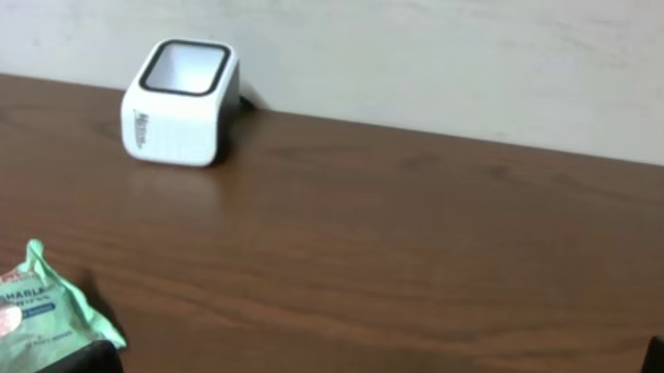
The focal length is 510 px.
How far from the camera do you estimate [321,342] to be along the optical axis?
0.318 metres

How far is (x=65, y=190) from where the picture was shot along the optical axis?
1.479 ft

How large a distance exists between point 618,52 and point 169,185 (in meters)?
0.478

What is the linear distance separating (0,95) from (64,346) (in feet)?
1.475

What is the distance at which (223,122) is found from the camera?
1.651 ft

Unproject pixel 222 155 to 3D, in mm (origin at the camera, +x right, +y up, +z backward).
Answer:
(-108, 30, -524)

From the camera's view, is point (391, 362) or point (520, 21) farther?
point (520, 21)

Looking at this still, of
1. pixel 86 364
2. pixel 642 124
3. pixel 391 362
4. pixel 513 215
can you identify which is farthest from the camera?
pixel 642 124

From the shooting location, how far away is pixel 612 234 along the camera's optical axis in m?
0.442

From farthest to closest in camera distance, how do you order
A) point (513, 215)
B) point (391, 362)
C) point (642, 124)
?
1. point (642, 124)
2. point (513, 215)
3. point (391, 362)

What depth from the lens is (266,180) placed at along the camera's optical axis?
48.6 centimetres

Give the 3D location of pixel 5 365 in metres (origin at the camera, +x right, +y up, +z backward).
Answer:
(-0.160, -0.089, -0.262)

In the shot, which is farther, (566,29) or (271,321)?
(566,29)

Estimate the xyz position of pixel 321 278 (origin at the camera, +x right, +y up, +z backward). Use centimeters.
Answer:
(-0.7, -6.7, -36.9)

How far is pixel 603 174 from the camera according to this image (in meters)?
0.545

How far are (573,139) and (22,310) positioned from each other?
1.812ft

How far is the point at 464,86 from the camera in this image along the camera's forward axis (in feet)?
1.891

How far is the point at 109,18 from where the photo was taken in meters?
0.612

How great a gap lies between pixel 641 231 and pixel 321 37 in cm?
38.4

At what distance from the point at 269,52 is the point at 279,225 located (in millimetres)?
253

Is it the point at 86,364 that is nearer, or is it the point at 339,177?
the point at 86,364

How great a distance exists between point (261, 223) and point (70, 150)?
218mm

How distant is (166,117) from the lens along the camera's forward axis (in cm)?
47.3
